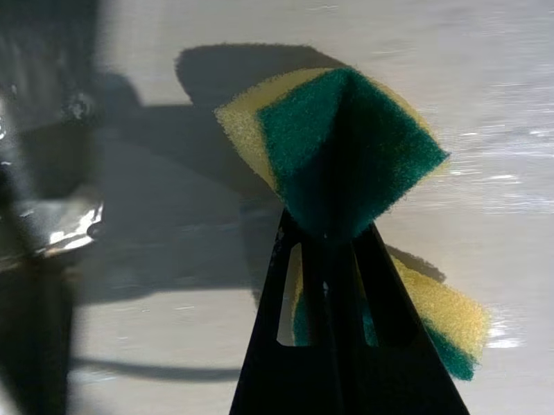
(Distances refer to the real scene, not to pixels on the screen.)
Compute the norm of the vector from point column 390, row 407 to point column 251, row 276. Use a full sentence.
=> Going straight from point column 390, row 407 to point column 251, row 276 covers 87 mm.
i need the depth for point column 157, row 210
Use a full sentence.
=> Relative to the camera, point column 157, row 210 sits at a depth of 145 mm.
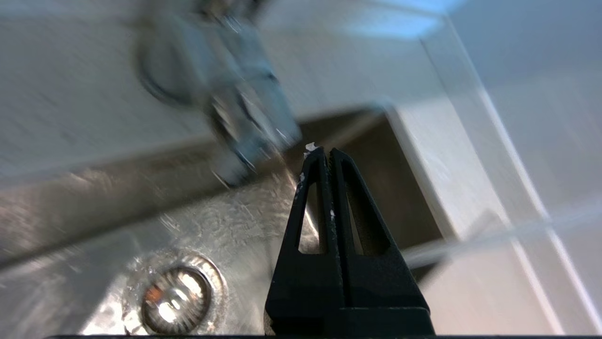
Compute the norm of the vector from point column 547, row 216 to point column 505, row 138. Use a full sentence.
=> Going straight from point column 547, row 216 to point column 505, row 138 covers 128 mm.
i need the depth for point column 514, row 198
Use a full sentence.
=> Relative to the camera, point column 514, row 198 sits at a depth of 461 mm.
